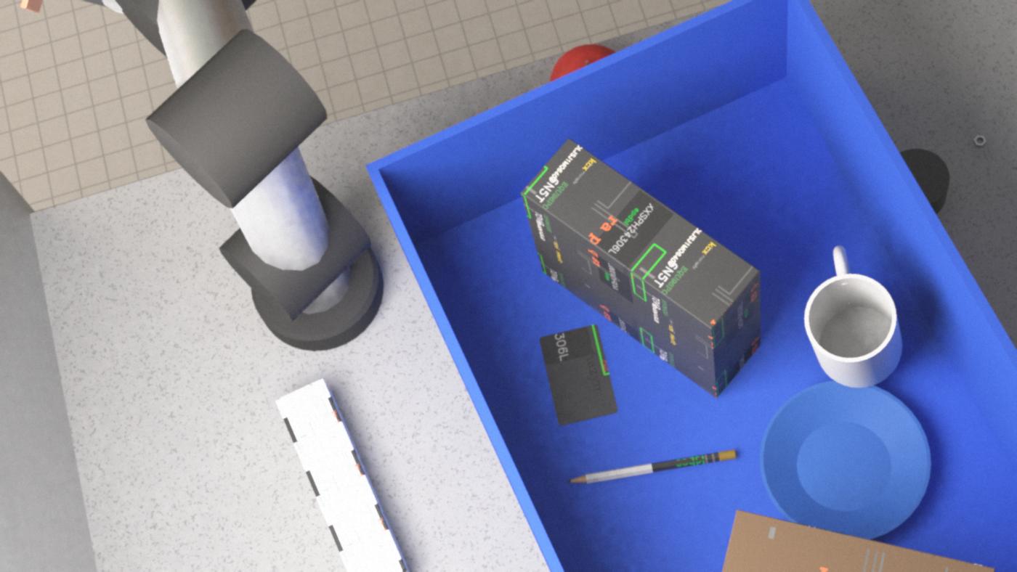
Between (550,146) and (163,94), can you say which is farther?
(163,94)

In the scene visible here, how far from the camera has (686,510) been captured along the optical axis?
1674 millimetres

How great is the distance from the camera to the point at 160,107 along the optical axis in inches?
55.40

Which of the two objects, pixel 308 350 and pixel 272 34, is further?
pixel 272 34

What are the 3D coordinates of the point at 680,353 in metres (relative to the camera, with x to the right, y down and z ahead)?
(0.147, 0.058, 1.672)

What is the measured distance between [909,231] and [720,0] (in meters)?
1.16

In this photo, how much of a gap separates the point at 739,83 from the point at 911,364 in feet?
0.99

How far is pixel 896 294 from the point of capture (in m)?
1.73

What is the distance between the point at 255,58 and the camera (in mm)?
1394

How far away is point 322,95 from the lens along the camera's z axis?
2758 millimetres

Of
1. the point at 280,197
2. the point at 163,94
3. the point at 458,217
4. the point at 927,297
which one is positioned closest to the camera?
the point at 280,197

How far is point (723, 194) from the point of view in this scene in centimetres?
178.1

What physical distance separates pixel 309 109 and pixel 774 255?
52.3 cm

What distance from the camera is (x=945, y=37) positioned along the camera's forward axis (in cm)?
181.7

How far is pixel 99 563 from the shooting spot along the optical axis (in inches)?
67.89

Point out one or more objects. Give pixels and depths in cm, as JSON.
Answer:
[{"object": "plate", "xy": [845, 459], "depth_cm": 167.0}, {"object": "mug", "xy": [853, 327], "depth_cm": 168.3}]

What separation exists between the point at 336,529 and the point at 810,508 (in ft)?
1.32

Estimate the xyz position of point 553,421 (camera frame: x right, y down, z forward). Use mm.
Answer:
(40, 119, 1719)
